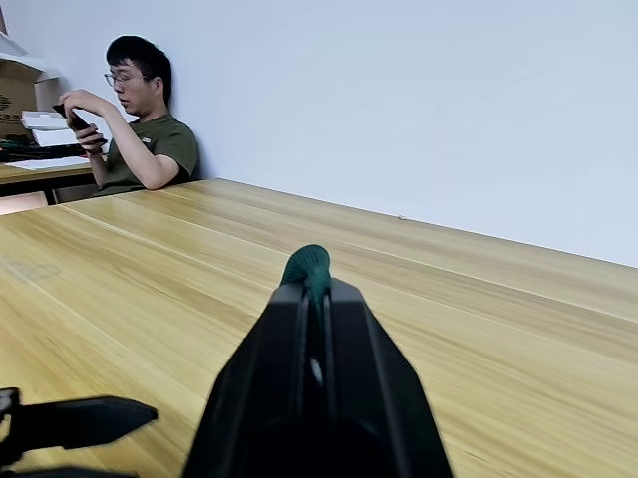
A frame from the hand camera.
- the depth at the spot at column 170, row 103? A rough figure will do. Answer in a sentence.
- The camera's distance to the spot at column 170, row 103 comes out to 43 in.
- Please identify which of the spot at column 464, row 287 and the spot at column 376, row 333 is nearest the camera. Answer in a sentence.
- Looking at the spot at column 464, row 287 and the spot at column 376, row 333, what sits nearer the lens is the spot at column 376, row 333.
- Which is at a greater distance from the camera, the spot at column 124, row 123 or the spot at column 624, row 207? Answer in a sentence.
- Depth comparison of the spot at column 124, row 123 and the spot at column 624, row 207: the farther is the spot at column 124, row 123.
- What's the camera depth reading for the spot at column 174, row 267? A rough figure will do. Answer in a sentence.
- By my estimate, the spot at column 174, row 267 is 21 in from the camera.
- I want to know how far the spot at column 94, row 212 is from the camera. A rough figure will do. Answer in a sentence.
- The z-distance from the camera to the spot at column 94, row 212 is 29 in.
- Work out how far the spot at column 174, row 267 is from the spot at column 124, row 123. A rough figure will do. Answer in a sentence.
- The spot at column 174, row 267 and the spot at column 124, row 123 are 25 in apart.
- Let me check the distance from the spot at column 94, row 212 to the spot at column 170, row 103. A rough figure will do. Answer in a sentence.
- Taking depth into account, the spot at column 94, row 212 and the spot at column 170, row 103 are 22 in apart.
